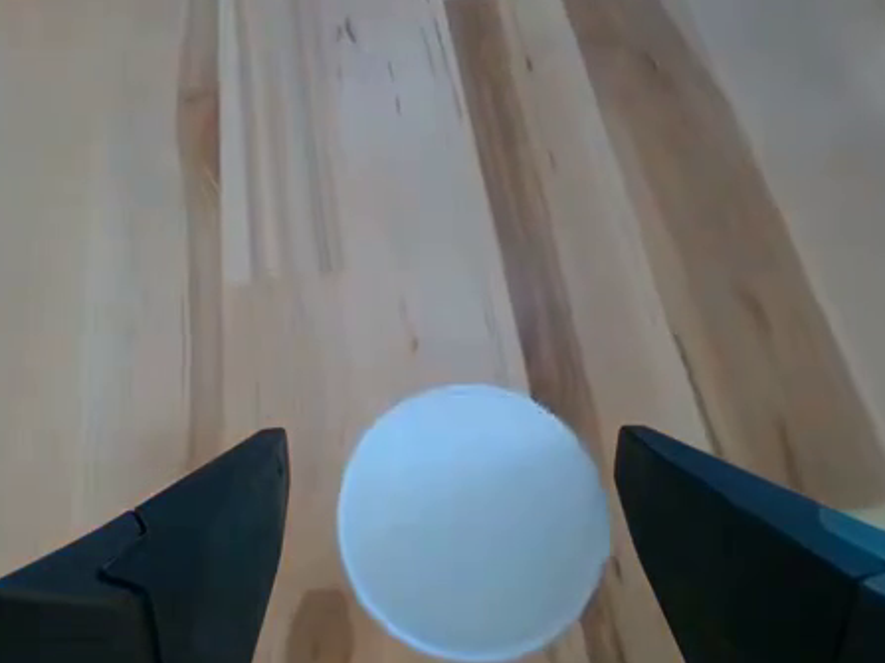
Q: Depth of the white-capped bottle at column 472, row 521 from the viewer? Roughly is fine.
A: Looking through the camera, the white-capped bottle at column 472, row 521 is about 11 centimeters away.
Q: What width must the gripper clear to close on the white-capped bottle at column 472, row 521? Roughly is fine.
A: The white-capped bottle at column 472, row 521 measures 4 centimeters across.
